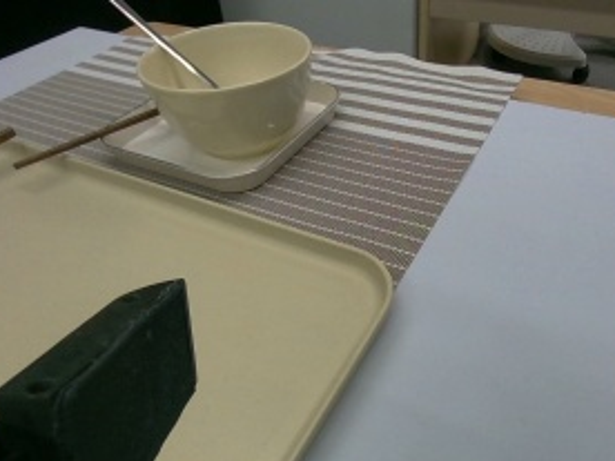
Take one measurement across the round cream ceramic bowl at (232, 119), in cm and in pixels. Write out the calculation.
Real size ≈ 10.2 cm
Edges: (148, 90), (306, 90)
Apparent size = 306 - 148 = 158 px
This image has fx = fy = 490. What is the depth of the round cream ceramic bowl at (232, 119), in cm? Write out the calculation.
Distance = focal length * real size / apparent size = 490 * 10.2 / 158 = 31.6 cm
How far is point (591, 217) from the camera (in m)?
0.300
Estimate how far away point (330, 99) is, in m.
0.403
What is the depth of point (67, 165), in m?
0.353
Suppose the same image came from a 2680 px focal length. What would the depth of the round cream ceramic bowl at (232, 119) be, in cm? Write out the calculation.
Distance = focal length * real size / apparent size = 2680 * 10.2 / 158 = 173.0 cm
